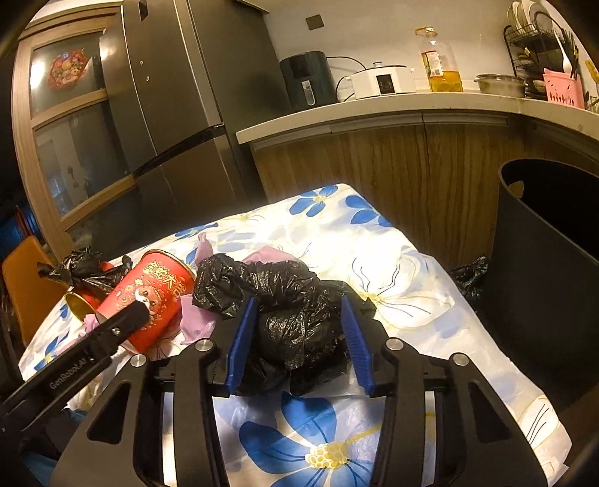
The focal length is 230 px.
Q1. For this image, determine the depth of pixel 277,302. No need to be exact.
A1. 112 mm

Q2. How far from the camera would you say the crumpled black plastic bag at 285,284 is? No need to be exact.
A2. 116 mm

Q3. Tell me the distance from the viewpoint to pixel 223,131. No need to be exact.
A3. 718 mm

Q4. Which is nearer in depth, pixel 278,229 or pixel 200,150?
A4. pixel 278,229

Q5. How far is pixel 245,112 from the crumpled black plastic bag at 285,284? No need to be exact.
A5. 907 mm

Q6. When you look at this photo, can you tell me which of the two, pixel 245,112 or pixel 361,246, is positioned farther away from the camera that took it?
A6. pixel 245,112

